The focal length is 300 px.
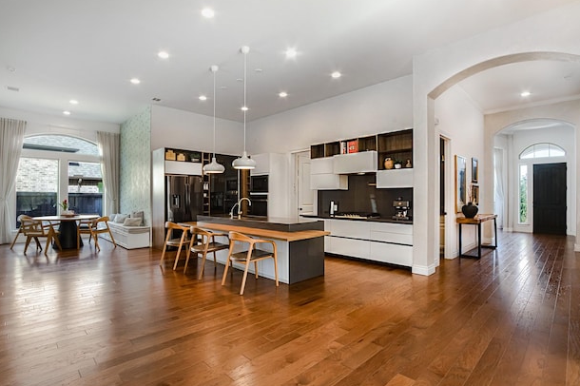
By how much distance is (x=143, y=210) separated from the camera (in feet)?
25.0

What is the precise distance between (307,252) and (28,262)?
5112mm

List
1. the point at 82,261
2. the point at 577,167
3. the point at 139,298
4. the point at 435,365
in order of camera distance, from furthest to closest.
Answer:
the point at 577,167 > the point at 82,261 > the point at 139,298 > the point at 435,365

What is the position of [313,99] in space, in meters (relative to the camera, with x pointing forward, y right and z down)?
(6.88, 0.53, -2.12)

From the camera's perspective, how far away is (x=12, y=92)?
6.41 metres

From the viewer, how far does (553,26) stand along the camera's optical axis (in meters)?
3.47

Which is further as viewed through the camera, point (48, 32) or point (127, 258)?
point (127, 258)

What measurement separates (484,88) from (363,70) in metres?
2.94

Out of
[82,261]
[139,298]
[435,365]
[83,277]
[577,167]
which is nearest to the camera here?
[435,365]

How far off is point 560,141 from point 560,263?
606cm

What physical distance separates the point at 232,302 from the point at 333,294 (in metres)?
1.22

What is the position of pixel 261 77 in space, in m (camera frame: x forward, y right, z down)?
(5.54, -0.51, -2.10)

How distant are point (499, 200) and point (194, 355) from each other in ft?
38.4

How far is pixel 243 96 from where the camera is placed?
6.65 m

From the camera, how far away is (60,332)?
107 inches

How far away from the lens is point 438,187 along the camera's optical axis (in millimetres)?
5345

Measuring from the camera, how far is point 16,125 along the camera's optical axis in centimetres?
769

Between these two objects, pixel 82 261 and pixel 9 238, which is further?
pixel 9 238

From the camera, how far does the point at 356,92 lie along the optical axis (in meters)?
6.25

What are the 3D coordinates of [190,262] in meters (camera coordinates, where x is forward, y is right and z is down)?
(5.55, -1.82, 1.28)

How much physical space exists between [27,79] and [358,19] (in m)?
6.04

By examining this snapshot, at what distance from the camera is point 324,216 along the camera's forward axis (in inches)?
245

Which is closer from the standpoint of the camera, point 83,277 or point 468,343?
point 468,343
